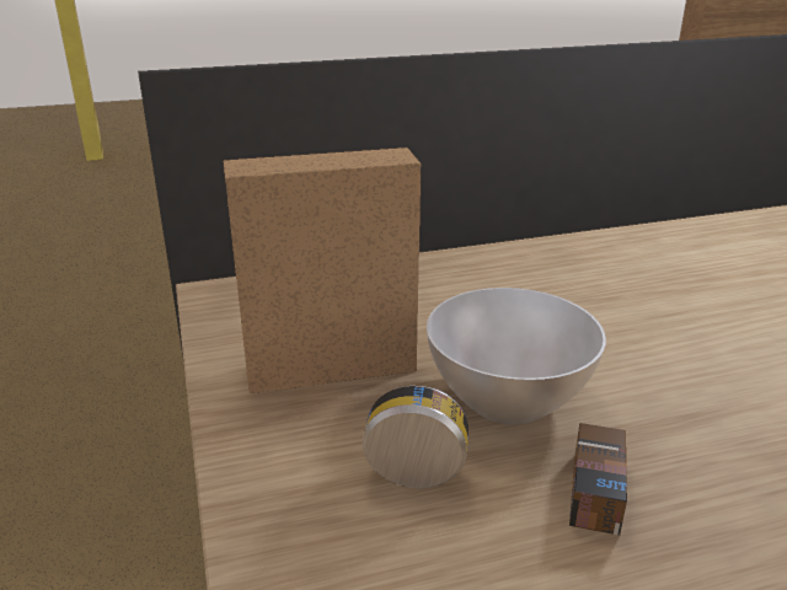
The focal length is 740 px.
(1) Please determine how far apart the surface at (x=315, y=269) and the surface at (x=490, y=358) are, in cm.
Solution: 20 cm.
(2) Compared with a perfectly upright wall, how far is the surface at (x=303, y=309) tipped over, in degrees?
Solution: 0°.
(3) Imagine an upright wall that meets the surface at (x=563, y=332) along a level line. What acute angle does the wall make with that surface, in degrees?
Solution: 23°.
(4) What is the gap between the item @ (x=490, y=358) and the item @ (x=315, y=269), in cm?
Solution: 2 cm.
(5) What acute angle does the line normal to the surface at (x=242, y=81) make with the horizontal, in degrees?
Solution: 0°.
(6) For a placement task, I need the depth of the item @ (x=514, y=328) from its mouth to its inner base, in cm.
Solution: 8 cm.
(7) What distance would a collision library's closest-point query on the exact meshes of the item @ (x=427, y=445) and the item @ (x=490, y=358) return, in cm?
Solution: 3 cm.
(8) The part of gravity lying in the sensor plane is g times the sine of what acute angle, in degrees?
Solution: 62°.
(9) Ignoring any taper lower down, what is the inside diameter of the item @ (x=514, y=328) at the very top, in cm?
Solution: 16 cm.
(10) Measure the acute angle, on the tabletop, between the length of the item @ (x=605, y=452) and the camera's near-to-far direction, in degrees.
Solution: 15°.
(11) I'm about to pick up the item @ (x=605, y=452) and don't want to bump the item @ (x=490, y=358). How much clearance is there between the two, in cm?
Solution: 2 cm.
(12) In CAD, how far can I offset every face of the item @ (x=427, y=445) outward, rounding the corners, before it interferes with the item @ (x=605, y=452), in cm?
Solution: 9 cm.
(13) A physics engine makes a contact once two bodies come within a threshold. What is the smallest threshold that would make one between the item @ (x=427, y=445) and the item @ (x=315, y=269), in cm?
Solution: 12 cm.
